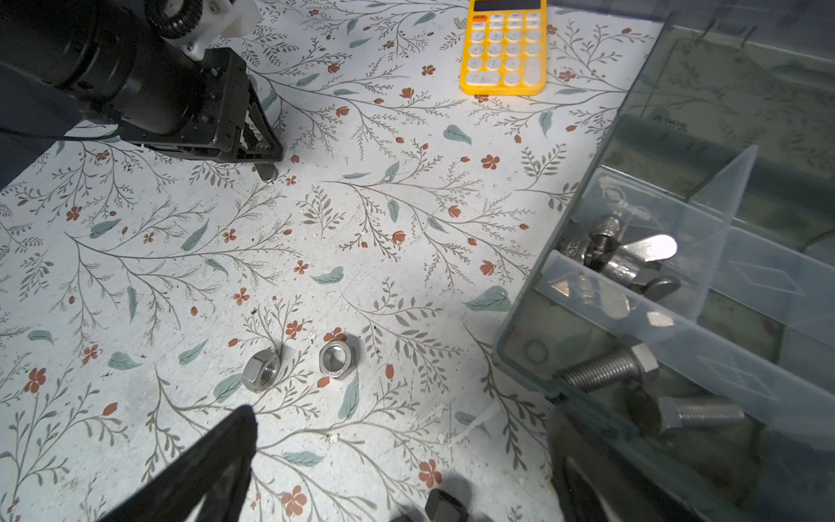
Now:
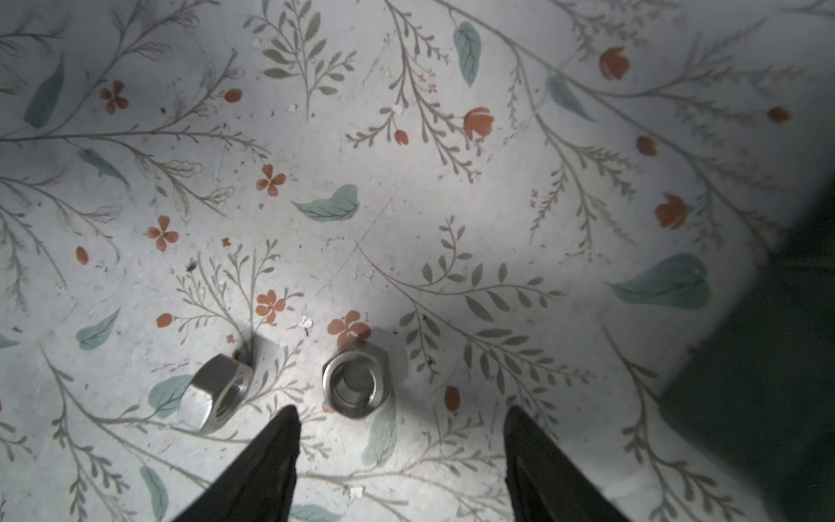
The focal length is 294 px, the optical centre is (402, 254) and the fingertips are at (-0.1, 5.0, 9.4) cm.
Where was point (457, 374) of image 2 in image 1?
[392, 356]
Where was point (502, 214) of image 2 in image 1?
[411, 274]
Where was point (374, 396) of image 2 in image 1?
[346, 366]
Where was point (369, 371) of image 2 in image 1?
[344, 352]
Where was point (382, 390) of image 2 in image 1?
[351, 365]
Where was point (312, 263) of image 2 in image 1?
[318, 304]
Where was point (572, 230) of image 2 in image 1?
[443, 279]
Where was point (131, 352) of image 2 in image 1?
[210, 363]
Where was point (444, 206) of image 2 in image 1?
[384, 273]
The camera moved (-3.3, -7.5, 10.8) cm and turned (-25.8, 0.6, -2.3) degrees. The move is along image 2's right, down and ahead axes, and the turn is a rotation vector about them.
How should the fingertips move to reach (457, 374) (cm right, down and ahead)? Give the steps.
Same point in image 1: (392, 356)
Lens distortion: small
Without the rotation = (392, 356) rotated by (25.8, -0.6, 2.3) degrees = (388, 219)
Shift in y = 219 - 374 = -155 px
Pixels from centre = 219 - 254 = -35 px
Depth = (focal length * move down - pixels from centre * move ahead) / shift = (294 * (-7.5) - (-35) * 10.8) / (-155) = (-2205 - (-378)) / (-155) = -1827 / (-155) = 11.8 cm
Right of the camera ≈ 2.2 cm
Down from the camera ≈ 4.5 cm
From the fingertips = (right, down, depth) - fingertips = (2.2, 4.5, 11.8) - (-0.1, 5.0, 9.4) = (2.3, -0.5, 2.4) cm
Would closing now pinch that exact spot? no
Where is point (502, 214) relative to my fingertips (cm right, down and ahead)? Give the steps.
Same point in image 1: (411, 274)
Lens distortion: small
Without the rotation = (411, 274) rotated by (25.8, -0.6, 2.3) degrees = (410, 136)
Shift in x = 410 - 502 = -92 px
Pixels from centre = 410 - 402 = 8 px
Depth = (focal length * move right - pixels from centre * move ahead) / shift = (294 * (-3.3) - 8 * 10.8) / (-92) = (-970.2 - 86.4) / (-92) = -1056.6 / (-92) = 11.5 cm
Right of the camera = (x - centre x) * depth / focal length = (502 - 402) * 11.5 / 294 = 3.9 cm
Down from the camera = (y - centre y) * depth / focal length = (214 - 254) * 11.5 / 294 = -1.6 cm
From the fingertips = (right, down, depth) - fingertips = (3.9, -1.6, 11.5) - (-0.1, 5.0, 9.4) = (4.0, -6.6, 2.1) cm
Would closing now pinch that exact spot? no
